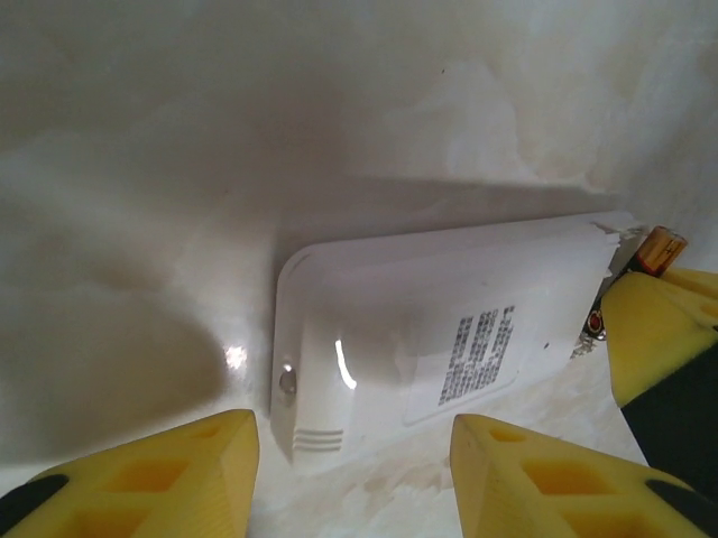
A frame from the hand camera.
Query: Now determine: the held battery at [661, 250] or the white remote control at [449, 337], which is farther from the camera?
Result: The held battery.
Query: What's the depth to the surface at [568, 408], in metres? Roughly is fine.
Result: 0.21 metres.
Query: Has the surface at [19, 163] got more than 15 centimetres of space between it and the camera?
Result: No.
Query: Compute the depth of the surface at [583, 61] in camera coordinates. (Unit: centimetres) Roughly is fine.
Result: 11 centimetres.
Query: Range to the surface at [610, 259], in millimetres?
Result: 129 millimetres.
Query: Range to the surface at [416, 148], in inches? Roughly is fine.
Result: 4 inches.
